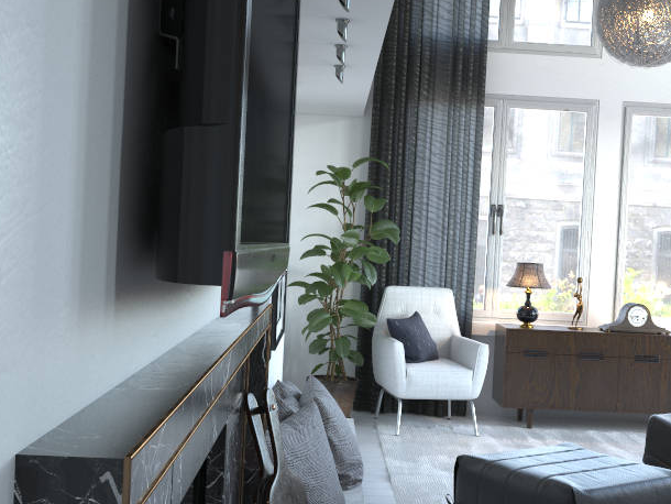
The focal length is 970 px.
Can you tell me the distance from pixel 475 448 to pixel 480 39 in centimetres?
262

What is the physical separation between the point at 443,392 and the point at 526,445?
0.54 metres

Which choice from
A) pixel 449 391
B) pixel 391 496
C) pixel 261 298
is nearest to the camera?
pixel 261 298

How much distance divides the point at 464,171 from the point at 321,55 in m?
2.11

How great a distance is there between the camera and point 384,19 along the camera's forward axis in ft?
11.6

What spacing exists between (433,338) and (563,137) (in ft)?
5.22

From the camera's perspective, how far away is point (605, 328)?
5915 mm

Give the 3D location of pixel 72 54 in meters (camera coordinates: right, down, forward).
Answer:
(-0.21, -0.16, 0.78)

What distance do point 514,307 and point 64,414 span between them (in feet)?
18.7

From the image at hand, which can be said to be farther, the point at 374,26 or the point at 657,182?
the point at 657,182

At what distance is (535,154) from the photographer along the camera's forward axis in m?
6.33

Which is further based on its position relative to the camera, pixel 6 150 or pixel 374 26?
pixel 374 26

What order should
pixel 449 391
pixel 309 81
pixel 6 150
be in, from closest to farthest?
pixel 6 150 → pixel 309 81 → pixel 449 391

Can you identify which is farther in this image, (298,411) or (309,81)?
(309,81)

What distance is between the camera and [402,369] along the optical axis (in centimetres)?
547

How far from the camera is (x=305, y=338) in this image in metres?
6.31

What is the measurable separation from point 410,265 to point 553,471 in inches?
124

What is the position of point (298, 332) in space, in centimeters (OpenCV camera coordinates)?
(-24, 52, 631)

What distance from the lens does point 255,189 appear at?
1.21 meters

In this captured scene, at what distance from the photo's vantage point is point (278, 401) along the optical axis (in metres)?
3.36

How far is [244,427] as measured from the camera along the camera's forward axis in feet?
7.45

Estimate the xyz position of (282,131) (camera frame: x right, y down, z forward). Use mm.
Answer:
(-93, -210, 1708)

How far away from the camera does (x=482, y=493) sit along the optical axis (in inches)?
125
